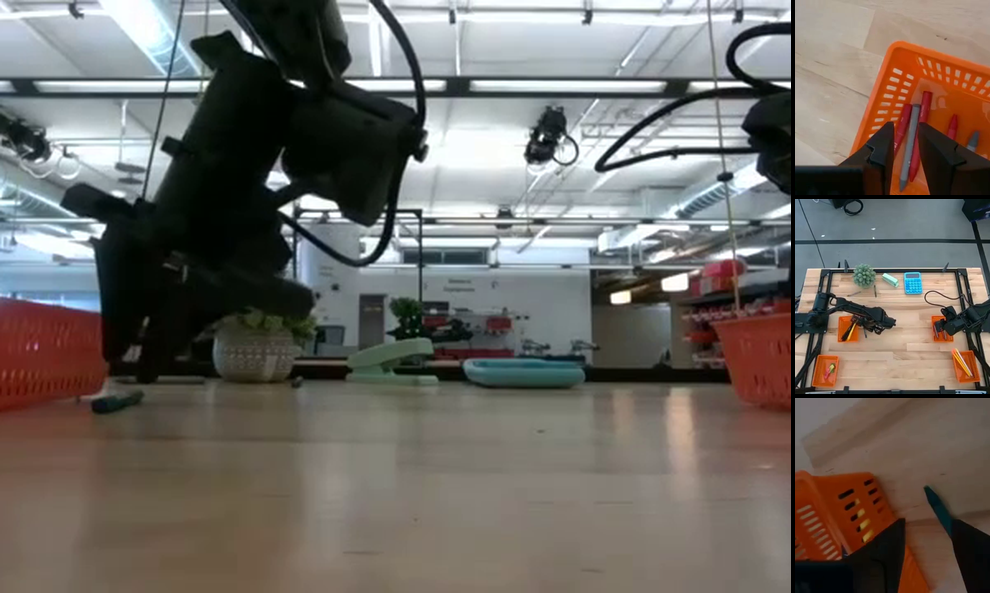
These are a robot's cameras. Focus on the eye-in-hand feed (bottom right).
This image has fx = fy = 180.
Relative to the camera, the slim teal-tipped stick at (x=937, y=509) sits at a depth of 120 mm.
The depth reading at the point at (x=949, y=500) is 116 mm.
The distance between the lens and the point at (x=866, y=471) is 143 mm.
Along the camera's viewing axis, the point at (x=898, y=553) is 83 mm out.
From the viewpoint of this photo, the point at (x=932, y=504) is 120 mm away.
